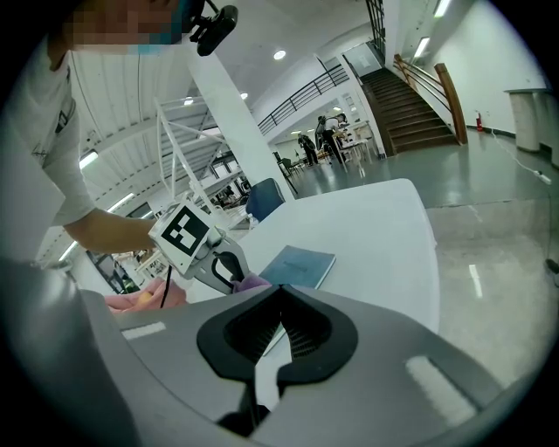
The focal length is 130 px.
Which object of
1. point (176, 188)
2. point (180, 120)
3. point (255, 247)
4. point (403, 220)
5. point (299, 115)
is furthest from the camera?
point (299, 115)

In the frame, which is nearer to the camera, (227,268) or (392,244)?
(392,244)

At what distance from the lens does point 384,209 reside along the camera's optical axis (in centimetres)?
28.3

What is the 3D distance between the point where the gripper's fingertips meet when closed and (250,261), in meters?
0.315

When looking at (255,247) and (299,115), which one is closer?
(255,247)

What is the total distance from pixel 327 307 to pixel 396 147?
284.6 cm

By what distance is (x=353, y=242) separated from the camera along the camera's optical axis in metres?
0.257

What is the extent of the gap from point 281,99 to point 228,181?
5.763m

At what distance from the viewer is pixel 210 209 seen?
1.021 metres

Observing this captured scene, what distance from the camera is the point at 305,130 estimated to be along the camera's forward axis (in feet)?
16.622

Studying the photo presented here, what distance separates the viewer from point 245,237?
1.931 feet

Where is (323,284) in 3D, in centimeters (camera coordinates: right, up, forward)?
(7.0, -10.9, 20.8)

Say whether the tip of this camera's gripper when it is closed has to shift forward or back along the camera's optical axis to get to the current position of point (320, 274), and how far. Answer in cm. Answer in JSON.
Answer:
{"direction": "forward", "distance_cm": 11.8}

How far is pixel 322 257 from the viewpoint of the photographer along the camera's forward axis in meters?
0.259

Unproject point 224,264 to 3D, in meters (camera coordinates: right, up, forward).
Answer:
(-0.119, -0.090, 0.254)

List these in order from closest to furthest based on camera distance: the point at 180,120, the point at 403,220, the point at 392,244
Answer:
the point at 392,244 → the point at 403,220 → the point at 180,120

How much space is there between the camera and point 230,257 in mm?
239

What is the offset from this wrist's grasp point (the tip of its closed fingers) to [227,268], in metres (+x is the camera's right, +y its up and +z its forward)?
(-0.110, -0.049, 0.154)

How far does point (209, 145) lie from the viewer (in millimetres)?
1124

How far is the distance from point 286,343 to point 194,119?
1831mm

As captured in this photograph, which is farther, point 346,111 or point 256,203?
point 346,111

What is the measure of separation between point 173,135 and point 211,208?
0.699m

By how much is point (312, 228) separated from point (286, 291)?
30.7 cm

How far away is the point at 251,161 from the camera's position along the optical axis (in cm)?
110.3

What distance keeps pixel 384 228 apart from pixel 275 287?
26.4 centimetres

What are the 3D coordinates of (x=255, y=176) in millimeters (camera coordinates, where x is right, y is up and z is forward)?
(-246, 400, 1157)

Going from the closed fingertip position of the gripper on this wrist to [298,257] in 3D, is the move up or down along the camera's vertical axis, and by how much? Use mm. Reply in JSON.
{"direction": "down", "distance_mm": 31}
